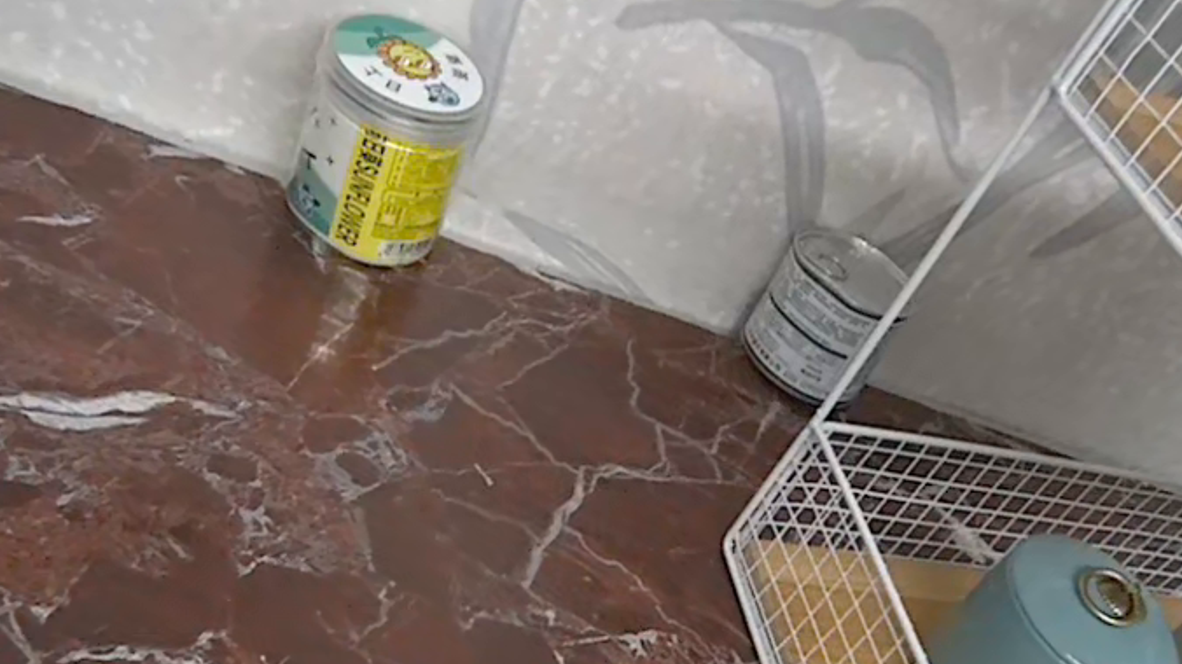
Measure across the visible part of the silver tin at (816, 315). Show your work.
Real size ≈ 9.1 cm
Opposite edges: (778, 386), (859, 239)
Size in the image = sqrt((859 - 778)^2 + (386 - 239)^2) = 168 px
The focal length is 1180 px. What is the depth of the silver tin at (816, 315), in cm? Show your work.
Distance = focal length * real size / size in the image = 1180 * 9.1 / 168 = 63.9 cm
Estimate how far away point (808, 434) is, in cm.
50.7
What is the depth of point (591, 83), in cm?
61.6
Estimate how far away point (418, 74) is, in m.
0.557
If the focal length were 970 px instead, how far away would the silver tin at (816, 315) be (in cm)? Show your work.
Distance = focal length * real size / size in the image = 970 * 9.1 / 168 = 52.5 cm
